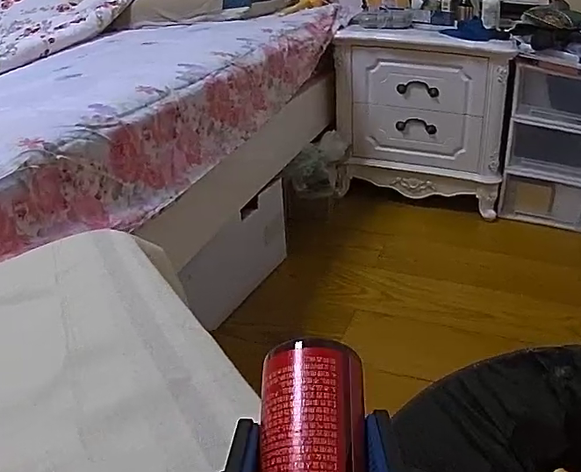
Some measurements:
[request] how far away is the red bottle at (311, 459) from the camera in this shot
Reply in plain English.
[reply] Estimated at 3.9 inches.
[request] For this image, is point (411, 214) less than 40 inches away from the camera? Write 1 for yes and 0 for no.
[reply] 0
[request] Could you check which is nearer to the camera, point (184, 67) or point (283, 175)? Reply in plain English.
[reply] Looks like point (184, 67).
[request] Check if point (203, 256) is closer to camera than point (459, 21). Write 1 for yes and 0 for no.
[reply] 1
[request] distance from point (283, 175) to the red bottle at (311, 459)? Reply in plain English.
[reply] It's about 54.5 inches.
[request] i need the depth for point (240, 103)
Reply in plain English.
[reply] That's 43.4 inches.
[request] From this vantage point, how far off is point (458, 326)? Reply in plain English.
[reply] Roughly 47.3 inches from the viewpoint.
